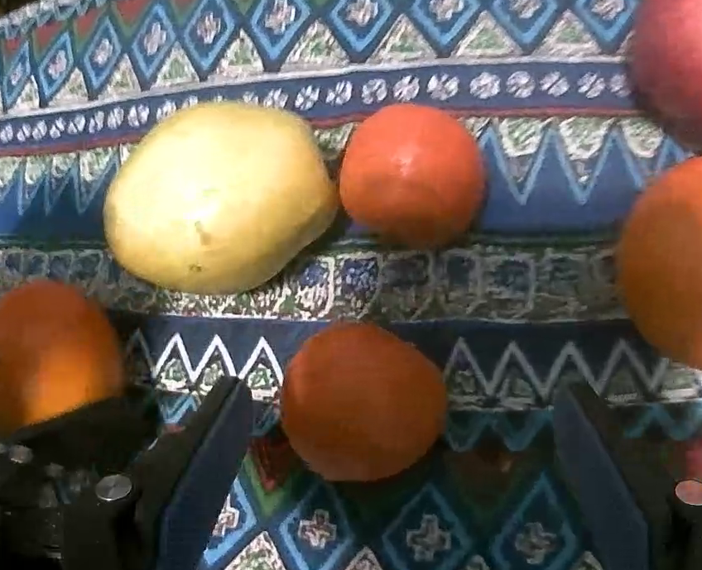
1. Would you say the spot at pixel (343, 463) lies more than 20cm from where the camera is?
no
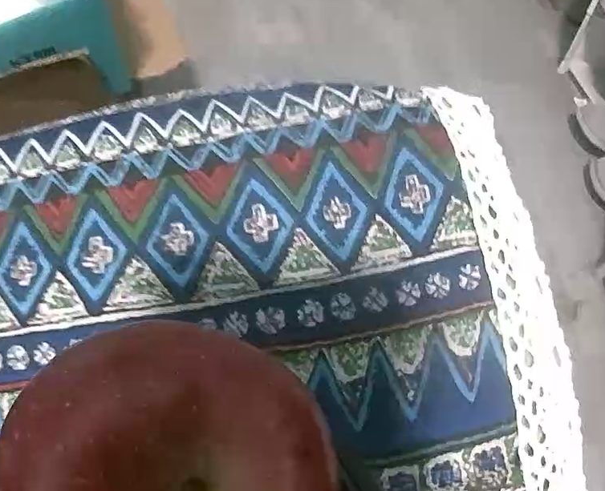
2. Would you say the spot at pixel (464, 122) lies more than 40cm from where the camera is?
no
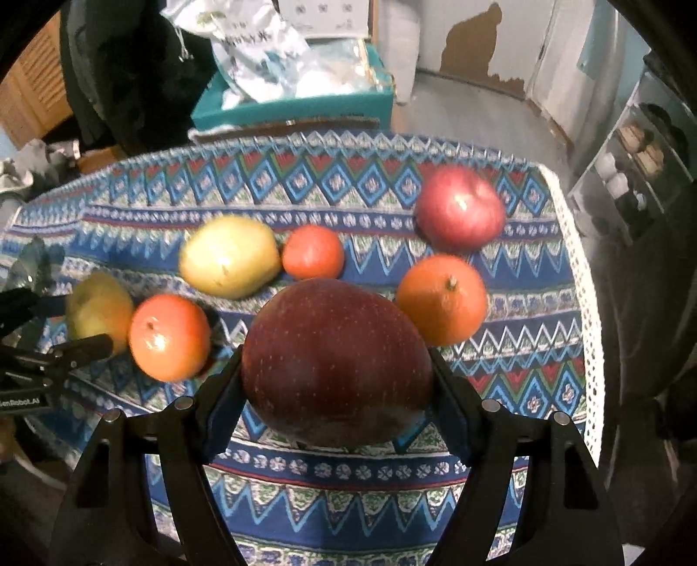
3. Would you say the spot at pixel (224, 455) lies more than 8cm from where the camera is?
yes
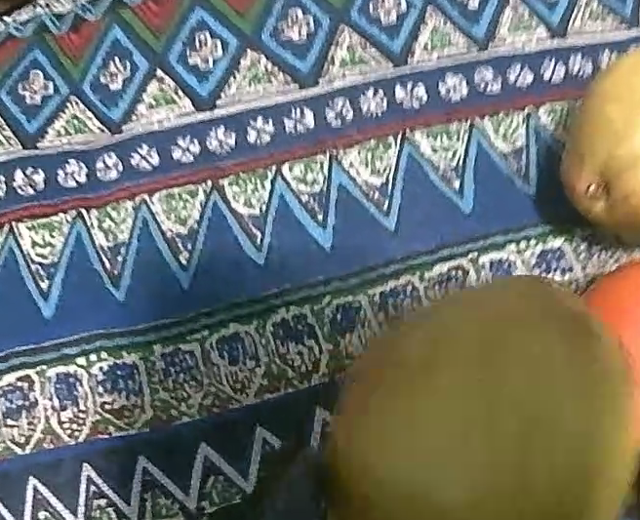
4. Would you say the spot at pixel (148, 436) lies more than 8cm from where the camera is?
yes
